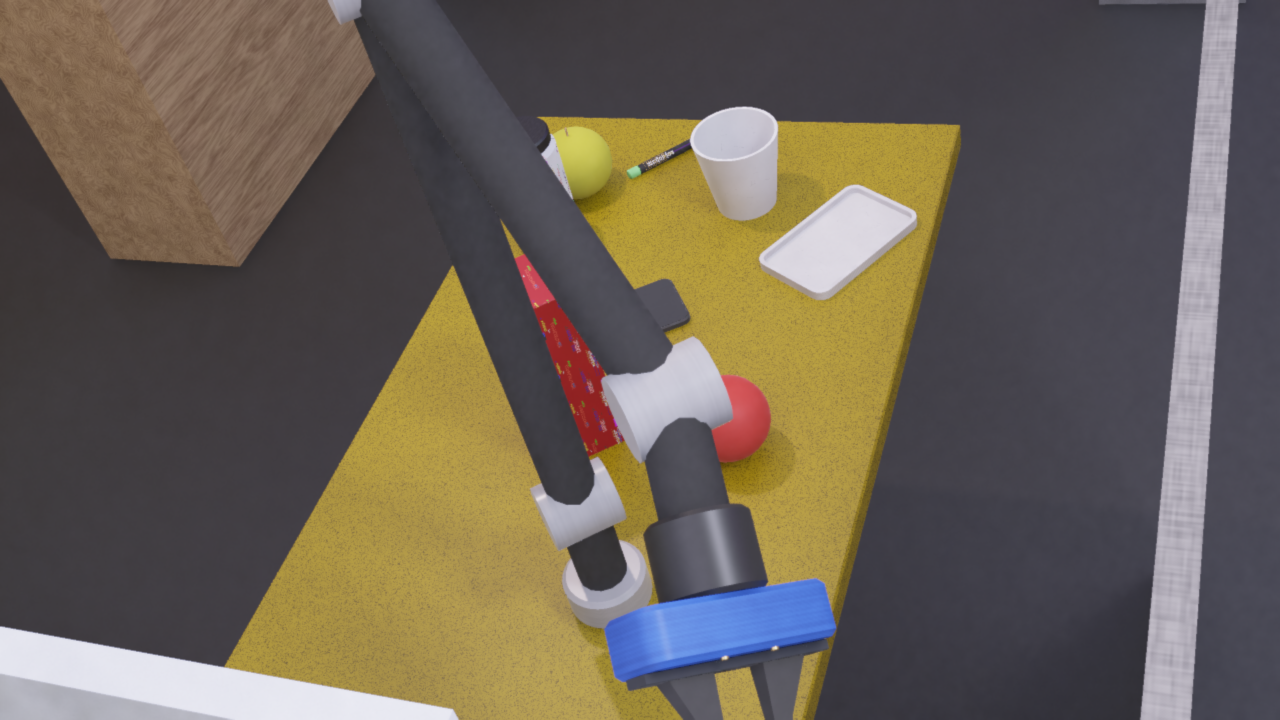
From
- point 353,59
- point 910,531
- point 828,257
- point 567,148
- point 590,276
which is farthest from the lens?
point 353,59

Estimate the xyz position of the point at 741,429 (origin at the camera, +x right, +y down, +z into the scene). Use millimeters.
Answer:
(87, 60, 1241)

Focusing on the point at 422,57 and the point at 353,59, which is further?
the point at 353,59

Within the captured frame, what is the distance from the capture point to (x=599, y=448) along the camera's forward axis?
132.6 centimetres

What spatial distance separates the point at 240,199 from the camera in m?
2.913

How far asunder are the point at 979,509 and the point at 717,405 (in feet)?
4.618

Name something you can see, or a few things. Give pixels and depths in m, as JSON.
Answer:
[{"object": "tray", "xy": [838, 242], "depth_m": 1.461}]

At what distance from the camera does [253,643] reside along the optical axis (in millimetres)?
1254

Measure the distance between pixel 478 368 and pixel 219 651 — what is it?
3.386ft

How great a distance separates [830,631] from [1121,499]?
4.652 feet

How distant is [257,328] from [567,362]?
1676 millimetres

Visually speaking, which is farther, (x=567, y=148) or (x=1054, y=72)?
(x=1054, y=72)

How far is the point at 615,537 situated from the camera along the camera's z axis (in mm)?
1153

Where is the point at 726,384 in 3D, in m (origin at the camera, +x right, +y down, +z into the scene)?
(0.075, 0.021, 1.257)

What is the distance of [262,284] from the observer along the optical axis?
2.876m

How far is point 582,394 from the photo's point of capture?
127.6 cm

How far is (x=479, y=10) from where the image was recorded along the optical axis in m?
3.465

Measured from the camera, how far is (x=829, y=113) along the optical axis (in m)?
2.890
